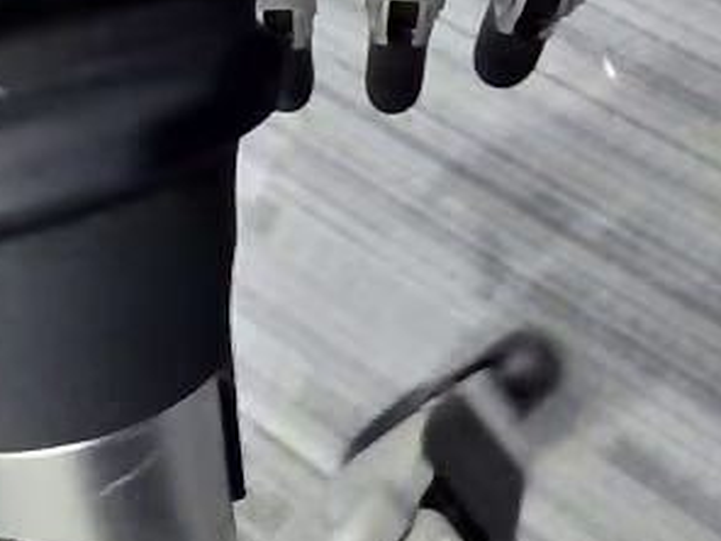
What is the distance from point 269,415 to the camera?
0.62 m

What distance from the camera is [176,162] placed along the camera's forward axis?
4.5cm

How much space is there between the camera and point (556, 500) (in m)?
0.58

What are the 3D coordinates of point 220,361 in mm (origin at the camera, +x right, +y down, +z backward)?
(-11, 7, -56)

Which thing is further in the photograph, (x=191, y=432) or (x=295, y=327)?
(x=295, y=327)

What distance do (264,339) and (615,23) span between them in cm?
37.8

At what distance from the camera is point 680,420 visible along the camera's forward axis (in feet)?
1.87

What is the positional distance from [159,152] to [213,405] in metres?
0.02

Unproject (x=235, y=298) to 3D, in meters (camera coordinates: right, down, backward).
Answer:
(-0.111, 0.024, -0.637)

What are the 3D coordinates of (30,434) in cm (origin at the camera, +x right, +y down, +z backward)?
(-2.3, 1.2, -5.0)

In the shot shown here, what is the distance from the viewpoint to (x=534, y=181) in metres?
0.60

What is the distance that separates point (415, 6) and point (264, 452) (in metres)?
0.52

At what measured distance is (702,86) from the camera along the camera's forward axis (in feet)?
1.93

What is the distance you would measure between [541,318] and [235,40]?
22.27 inches

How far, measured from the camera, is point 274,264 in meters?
0.63

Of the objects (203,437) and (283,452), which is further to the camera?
(283,452)

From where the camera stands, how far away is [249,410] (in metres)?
0.63

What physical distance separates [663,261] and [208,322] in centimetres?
57.8

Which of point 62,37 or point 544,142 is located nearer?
point 62,37

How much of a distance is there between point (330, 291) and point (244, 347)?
0.295 feet

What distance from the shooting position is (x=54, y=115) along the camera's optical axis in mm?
41
